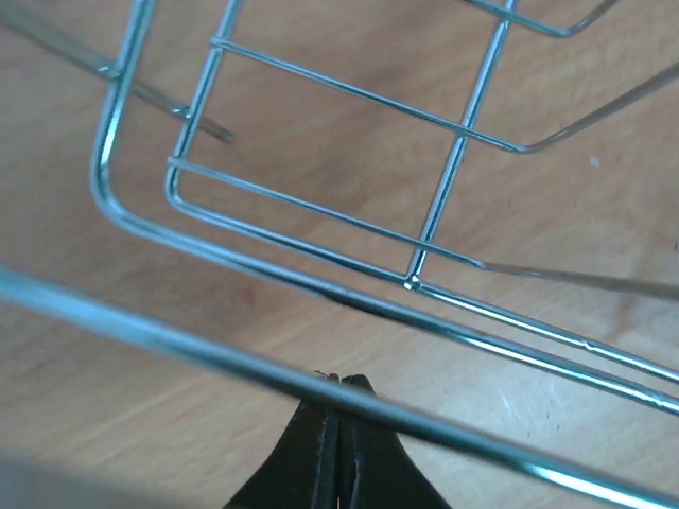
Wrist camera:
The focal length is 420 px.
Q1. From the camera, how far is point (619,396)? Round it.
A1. 6 inches

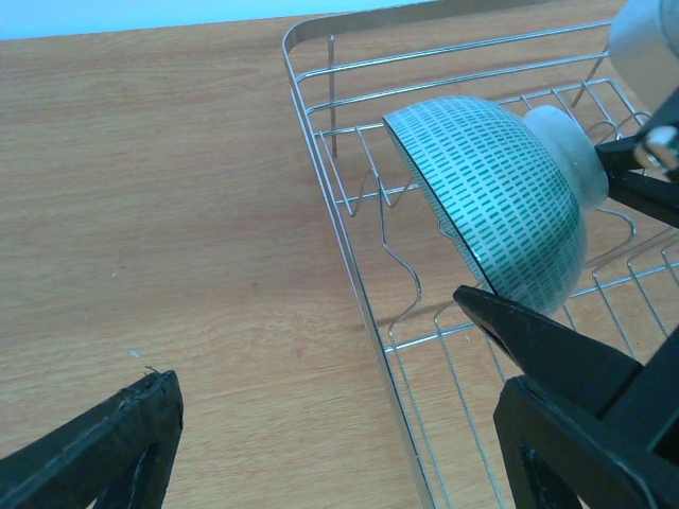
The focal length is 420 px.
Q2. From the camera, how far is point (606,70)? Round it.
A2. 16 inches

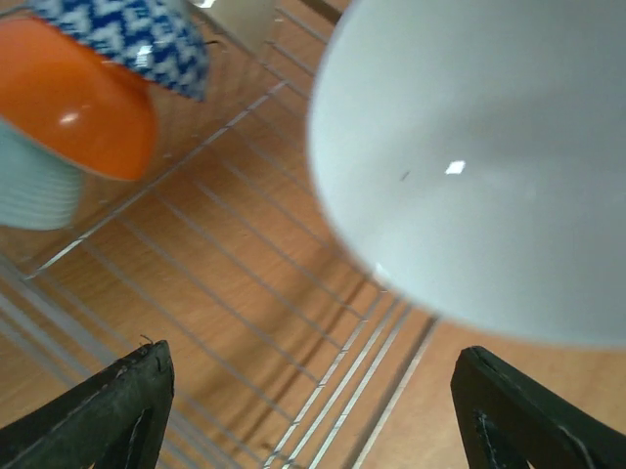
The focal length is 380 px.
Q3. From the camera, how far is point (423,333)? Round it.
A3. 13 inches

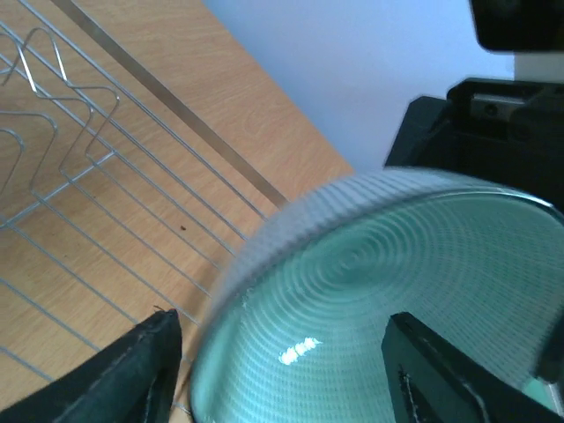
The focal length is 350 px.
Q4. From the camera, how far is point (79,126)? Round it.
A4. 14 inches

